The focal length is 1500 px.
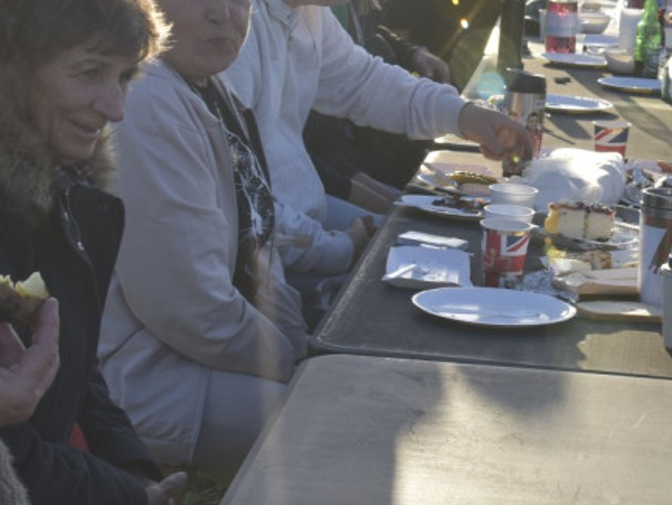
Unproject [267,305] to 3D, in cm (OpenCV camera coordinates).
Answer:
(-15, 12, 334)

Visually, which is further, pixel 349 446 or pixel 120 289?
pixel 120 289

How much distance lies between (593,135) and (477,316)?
1740 mm

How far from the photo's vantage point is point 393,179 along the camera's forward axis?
5396 mm

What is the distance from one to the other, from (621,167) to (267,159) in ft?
3.14

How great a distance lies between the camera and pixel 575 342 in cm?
265

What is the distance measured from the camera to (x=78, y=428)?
2563 millimetres

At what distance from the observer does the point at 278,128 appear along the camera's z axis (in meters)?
3.98

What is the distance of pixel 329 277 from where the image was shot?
3847 mm

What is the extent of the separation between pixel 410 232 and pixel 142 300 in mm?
630

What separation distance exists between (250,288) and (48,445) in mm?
1076

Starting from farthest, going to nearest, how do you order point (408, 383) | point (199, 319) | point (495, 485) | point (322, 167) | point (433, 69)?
point (433, 69)
point (322, 167)
point (199, 319)
point (408, 383)
point (495, 485)

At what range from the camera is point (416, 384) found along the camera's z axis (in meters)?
2.40

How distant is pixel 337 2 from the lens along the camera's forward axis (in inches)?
162

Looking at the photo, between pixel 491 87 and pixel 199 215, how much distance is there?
7.66 feet

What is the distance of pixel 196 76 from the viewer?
317 centimetres

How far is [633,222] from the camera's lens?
3.41 metres

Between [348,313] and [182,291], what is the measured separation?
0.38 m

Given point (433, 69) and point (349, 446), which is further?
point (433, 69)

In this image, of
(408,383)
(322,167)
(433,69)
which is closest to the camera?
(408,383)

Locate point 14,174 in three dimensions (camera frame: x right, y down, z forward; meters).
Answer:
(-0.49, -0.12, 2.34)

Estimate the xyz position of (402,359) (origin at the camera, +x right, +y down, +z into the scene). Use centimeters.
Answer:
(11, 18, 251)

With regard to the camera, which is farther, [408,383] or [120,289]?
[120,289]
